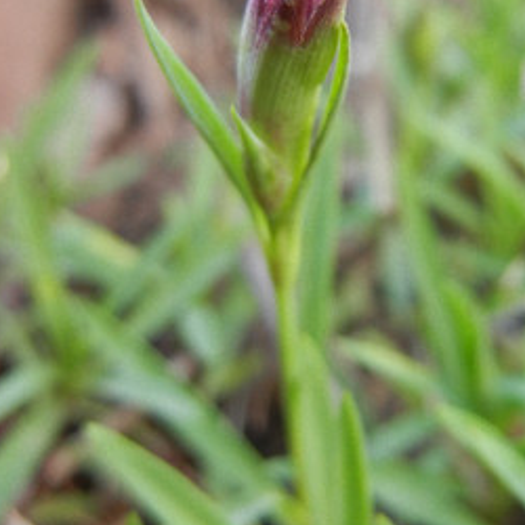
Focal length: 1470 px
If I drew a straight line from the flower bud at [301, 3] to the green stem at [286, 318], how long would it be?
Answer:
about 2.6 cm
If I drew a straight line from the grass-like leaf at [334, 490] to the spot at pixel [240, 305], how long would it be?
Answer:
about 3.7 cm
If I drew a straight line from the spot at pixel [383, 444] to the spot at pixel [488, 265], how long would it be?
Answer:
about 2.6 cm
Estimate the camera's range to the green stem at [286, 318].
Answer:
about 10.4 cm
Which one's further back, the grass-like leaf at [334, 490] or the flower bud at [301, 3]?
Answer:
the grass-like leaf
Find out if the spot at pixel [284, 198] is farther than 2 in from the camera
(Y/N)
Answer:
Y
